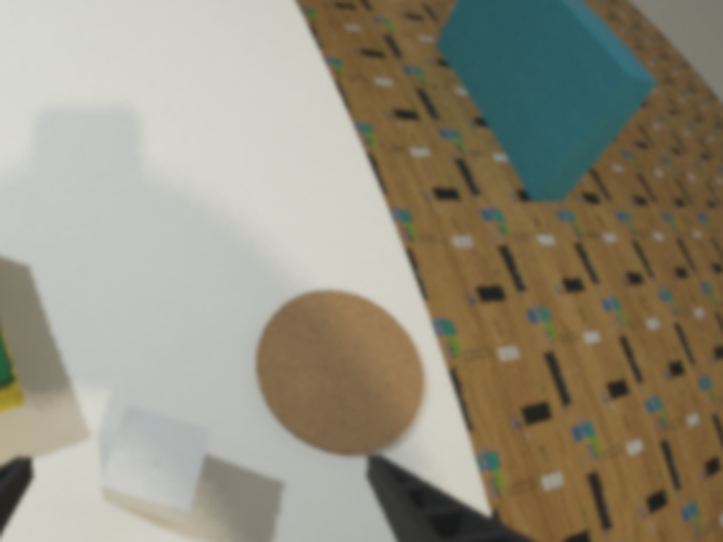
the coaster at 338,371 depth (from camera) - 28.5 cm
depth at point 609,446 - 144.1 cm
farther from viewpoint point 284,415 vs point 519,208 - point 519,208
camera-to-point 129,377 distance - 24.4 cm
